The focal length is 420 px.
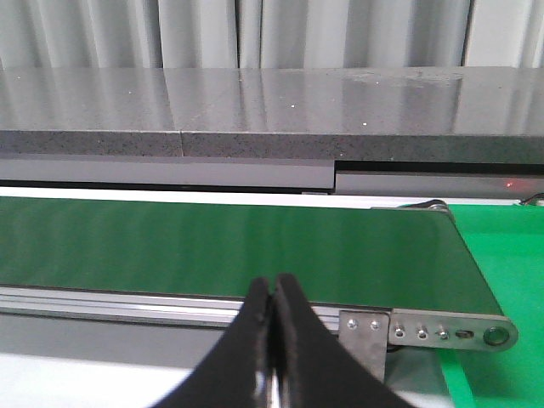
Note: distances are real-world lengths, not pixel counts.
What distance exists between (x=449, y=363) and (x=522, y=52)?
1.026 m

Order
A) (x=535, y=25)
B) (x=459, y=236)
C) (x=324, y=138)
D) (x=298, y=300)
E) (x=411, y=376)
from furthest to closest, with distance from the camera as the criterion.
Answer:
1. (x=535, y=25)
2. (x=324, y=138)
3. (x=459, y=236)
4. (x=411, y=376)
5. (x=298, y=300)

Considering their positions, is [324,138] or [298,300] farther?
[324,138]

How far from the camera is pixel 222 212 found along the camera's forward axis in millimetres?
422

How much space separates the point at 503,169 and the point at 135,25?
1.058 m

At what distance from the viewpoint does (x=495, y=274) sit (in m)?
0.431

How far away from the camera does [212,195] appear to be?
63.0 centimetres

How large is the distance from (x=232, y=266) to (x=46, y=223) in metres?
0.203

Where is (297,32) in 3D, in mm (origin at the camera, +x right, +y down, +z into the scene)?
(80, -452, 1177)

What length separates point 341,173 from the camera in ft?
2.016

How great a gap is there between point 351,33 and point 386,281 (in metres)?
1.002

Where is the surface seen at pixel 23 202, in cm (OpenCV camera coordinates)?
(-26.3, 0.9, 45.3)

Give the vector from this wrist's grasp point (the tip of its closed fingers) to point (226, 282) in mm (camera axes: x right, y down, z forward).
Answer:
(-36, 36, 203)

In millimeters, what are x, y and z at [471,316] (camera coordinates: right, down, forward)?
(134, 81, 279)

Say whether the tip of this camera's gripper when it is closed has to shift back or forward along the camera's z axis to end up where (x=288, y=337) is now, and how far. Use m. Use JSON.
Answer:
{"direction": "back", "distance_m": 0.034}

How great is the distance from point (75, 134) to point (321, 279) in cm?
46.4

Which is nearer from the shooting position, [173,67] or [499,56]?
[499,56]

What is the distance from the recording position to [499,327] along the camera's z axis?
0.911ft

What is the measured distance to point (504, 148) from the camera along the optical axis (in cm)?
55.2

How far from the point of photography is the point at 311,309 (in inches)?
3.66

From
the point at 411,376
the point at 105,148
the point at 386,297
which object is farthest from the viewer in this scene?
the point at 105,148

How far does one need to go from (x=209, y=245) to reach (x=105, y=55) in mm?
1062

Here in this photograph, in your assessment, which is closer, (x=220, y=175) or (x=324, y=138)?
(x=324, y=138)

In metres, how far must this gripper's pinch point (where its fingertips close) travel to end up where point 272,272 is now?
0.217

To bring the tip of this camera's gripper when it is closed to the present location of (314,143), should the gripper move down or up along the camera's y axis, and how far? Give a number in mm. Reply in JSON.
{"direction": "up", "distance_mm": 103}

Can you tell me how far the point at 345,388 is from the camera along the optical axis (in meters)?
0.065

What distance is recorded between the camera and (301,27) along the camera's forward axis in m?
1.170
